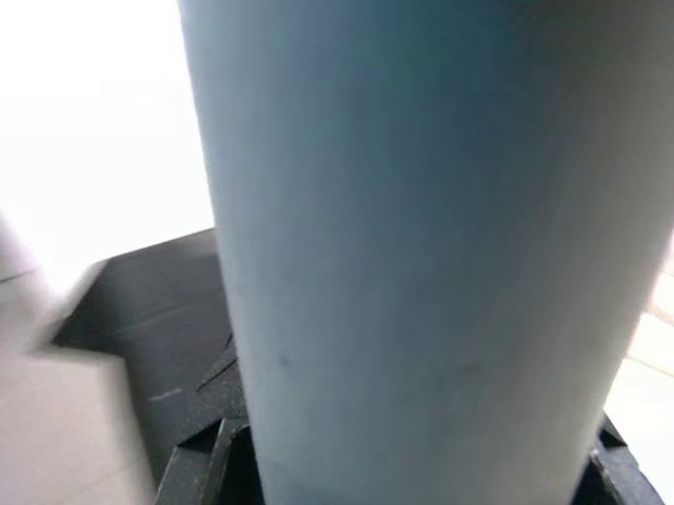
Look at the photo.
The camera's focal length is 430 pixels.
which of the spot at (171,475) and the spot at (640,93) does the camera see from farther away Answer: The spot at (171,475)
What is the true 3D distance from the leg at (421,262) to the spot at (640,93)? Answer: Roughly 2.5 cm
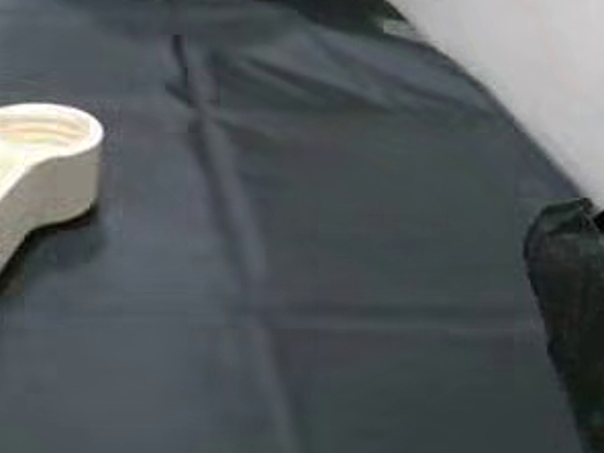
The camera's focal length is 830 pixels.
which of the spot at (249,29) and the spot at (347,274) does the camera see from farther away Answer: The spot at (249,29)
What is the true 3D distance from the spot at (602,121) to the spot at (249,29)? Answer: Roughly 26.4 cm
